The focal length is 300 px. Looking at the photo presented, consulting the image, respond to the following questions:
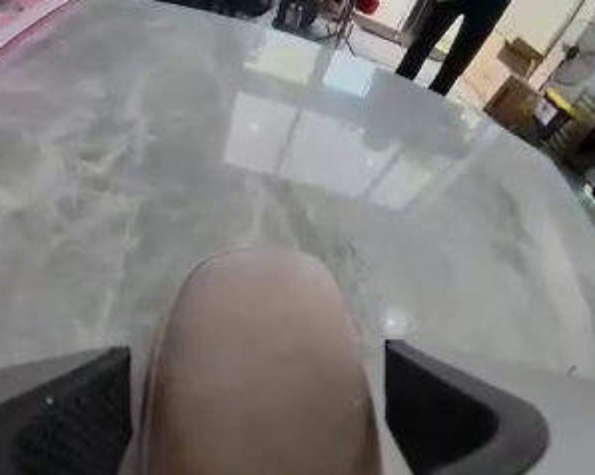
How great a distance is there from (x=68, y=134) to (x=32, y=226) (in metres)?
0.075

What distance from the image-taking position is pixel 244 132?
21.9 cm

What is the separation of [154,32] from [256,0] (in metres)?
1.565

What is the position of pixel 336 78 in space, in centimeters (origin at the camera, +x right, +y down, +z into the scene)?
(4.8, -18.3, 32.2)

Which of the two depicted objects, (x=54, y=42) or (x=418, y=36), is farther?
(x=418, y=36)

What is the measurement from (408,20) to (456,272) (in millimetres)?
3855

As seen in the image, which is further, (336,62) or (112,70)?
(336,62)

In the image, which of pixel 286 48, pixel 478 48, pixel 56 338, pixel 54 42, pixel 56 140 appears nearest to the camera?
pixel 56 338

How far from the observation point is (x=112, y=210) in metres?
0.150

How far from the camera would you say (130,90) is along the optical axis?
0.204 meters

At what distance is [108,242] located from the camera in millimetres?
141

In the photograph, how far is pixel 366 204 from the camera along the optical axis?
223 mm

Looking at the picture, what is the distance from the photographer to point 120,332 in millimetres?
125

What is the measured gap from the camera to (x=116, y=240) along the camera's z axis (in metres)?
0.144

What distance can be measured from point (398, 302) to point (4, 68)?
37.4 centimetres

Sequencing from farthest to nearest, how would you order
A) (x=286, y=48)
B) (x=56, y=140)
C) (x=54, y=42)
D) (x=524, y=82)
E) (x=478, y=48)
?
(x=524, y=82)
(x=478, y=48)
(x=286, y=48)
(x=54, y=42)
(x=56, y=140)

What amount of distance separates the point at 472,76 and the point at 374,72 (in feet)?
12.214

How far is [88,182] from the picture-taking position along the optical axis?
0.153m

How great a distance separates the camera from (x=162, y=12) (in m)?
0.299

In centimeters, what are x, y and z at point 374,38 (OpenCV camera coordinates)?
(91.1, -219.4, 293.6)

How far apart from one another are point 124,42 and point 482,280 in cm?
39.6

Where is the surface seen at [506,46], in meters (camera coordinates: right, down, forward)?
(2.327, -1.982, 2.593)

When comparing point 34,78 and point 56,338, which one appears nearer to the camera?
point 56,338
